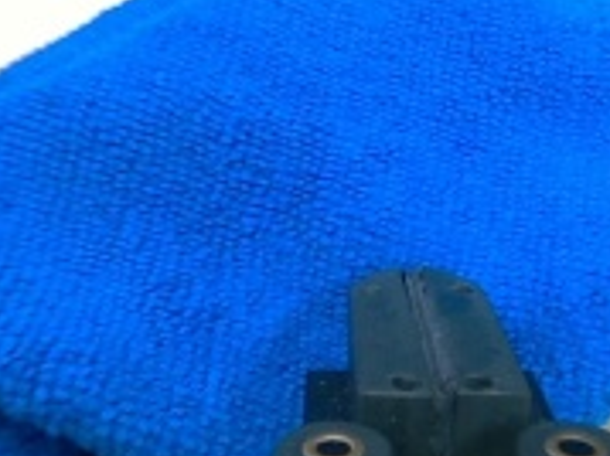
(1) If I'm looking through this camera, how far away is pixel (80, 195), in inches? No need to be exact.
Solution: 4 in
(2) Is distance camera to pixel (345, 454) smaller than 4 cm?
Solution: no
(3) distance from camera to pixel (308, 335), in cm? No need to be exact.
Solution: 10 cm
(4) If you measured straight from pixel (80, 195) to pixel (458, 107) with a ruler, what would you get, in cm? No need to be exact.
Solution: 6 cm
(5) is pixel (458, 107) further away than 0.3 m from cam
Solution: no
